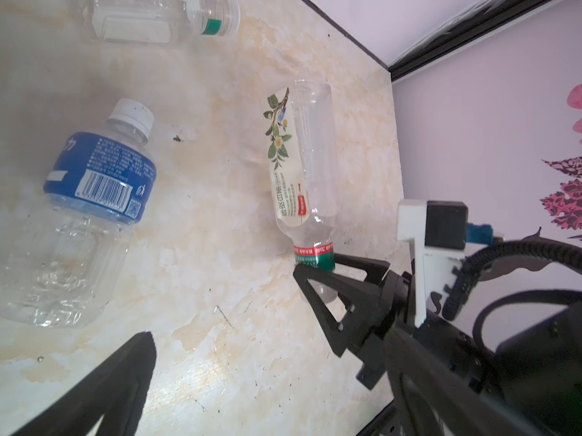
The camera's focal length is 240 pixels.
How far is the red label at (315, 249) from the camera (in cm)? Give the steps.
Physical size ≈ 3.8 cm
Opposite edges: (294, 252), (332, 248)
Apparent size = √((332 - 294)² + (252 - 248)²) = 38 px
Distance from the camera = focal length · physical size / apparent size = 240 · 3.8 / 38 = 24.0 cm
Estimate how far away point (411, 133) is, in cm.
67.2
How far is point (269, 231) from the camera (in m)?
0.333
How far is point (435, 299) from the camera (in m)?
0.199
